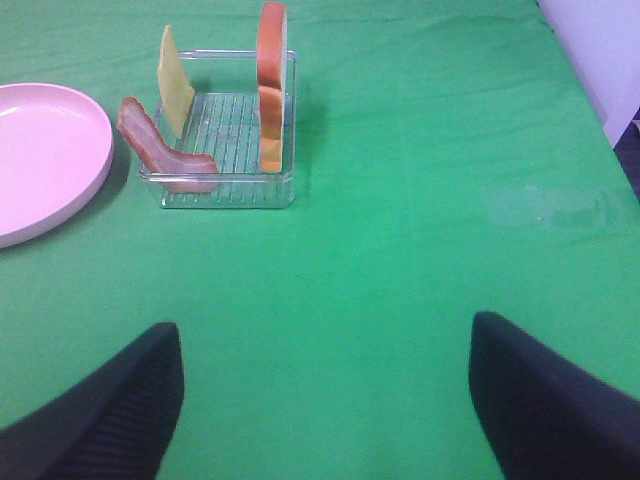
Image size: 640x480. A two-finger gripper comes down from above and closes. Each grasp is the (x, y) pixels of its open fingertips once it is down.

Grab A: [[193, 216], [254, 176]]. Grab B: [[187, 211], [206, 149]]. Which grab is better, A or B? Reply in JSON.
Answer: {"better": "B", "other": "blocked"}

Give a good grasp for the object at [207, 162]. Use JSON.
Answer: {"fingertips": [[215, 207], [223, 152]]}

